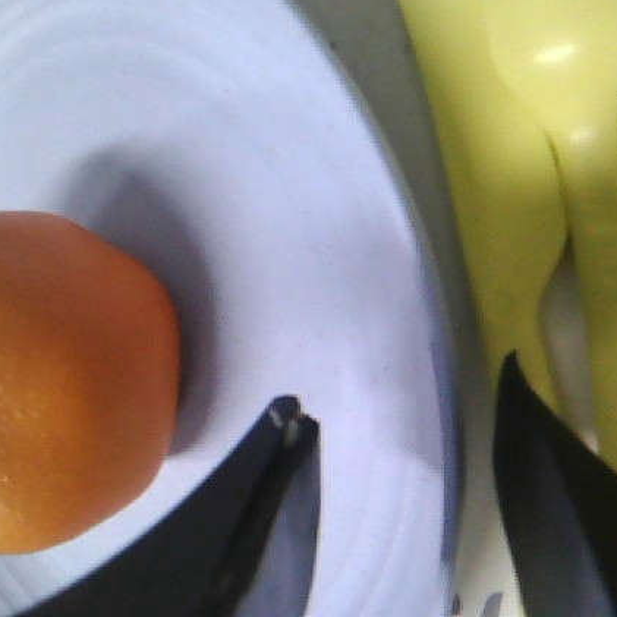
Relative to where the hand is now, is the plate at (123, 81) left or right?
Left
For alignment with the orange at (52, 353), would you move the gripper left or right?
Left
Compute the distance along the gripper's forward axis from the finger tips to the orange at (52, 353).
21 mm
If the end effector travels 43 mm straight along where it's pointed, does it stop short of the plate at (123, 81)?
Yes
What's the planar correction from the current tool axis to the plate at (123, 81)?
Left by 68 mm, up by 47 mm
